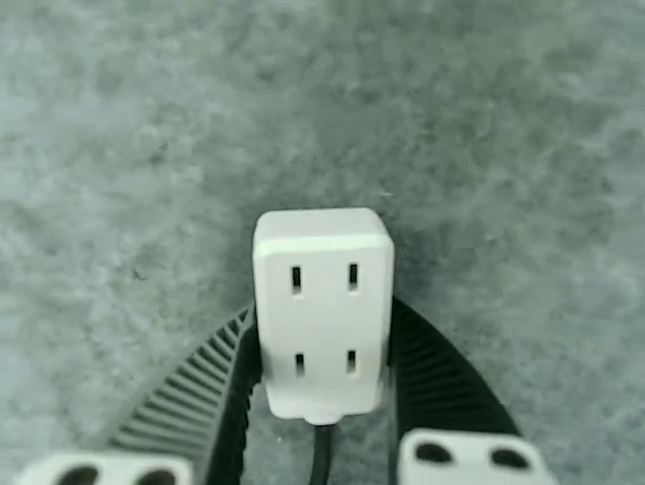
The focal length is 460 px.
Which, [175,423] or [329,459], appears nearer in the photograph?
[175,423]

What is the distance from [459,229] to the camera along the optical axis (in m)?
0.101

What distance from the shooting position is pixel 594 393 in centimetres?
12.4

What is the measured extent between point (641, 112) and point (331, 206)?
2.41 inches

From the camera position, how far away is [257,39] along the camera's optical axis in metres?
0.082

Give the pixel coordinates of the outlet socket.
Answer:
[323,309]

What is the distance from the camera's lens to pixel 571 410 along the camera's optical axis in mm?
127

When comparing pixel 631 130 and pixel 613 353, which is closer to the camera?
pixel 631 130

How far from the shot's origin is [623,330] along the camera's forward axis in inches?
4.46

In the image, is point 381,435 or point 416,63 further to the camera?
point 381,435

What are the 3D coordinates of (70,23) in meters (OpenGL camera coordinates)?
(-0.045, 0.039, -0.082)

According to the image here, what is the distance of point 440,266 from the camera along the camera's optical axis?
0.345 feet

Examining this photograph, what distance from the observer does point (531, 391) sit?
0.123 m

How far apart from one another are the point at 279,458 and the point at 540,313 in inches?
3.32

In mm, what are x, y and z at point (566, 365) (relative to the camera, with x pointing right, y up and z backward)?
(62, -31, -119)

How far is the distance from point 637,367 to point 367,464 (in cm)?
7.7

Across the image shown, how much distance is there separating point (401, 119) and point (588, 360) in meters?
0.081

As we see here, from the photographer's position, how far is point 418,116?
3.45 inches
